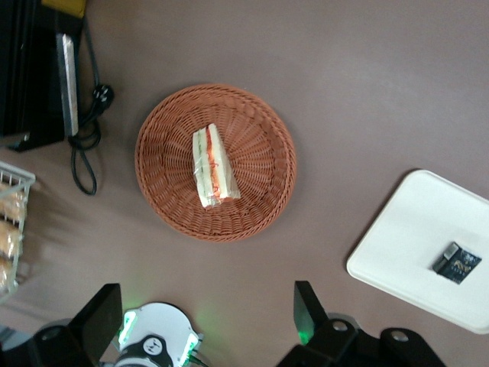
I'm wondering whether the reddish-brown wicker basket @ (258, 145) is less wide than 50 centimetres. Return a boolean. True
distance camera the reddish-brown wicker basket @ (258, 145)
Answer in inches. The reddish-brown wicker basket @ (258, 145) appears at a camera distance of 21.8 inches.
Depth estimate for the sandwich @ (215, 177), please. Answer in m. The distance between the lens and the sandwich @ (215, 177) is 0.485 metres.
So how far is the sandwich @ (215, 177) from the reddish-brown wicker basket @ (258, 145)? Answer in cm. The direct distance between the sandwich @ (215, 177) and the reddish-brown wicker basket @ (258, 145) works out to 11.8 centimetres.
